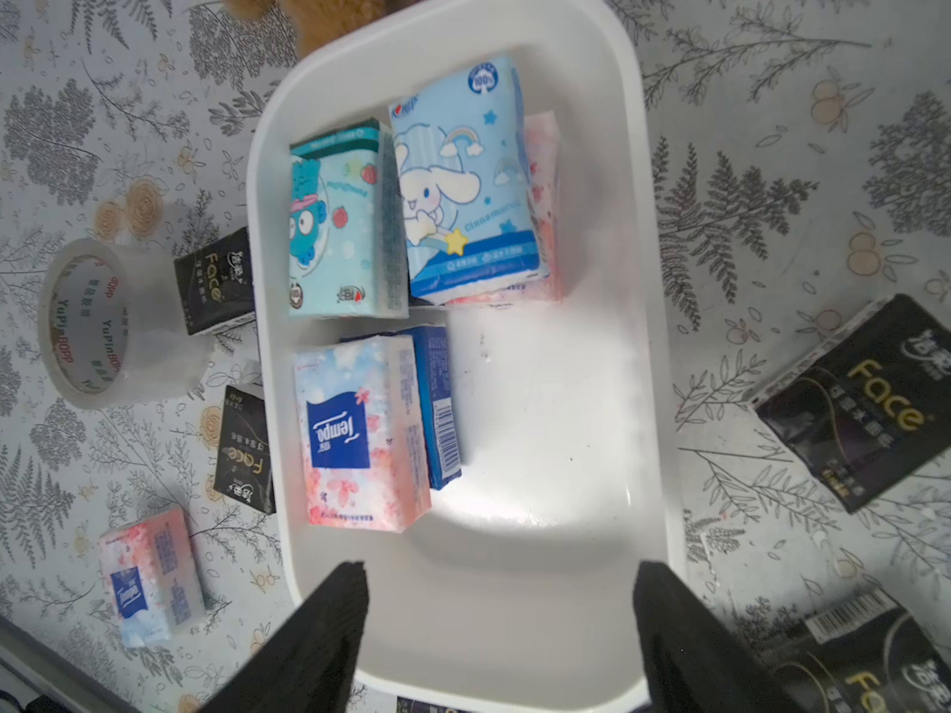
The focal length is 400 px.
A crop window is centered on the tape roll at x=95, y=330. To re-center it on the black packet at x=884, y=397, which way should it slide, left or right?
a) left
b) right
b
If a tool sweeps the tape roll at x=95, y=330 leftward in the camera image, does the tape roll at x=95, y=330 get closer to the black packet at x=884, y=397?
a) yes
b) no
b
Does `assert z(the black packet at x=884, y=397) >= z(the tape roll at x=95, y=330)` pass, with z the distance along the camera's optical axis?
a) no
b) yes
a
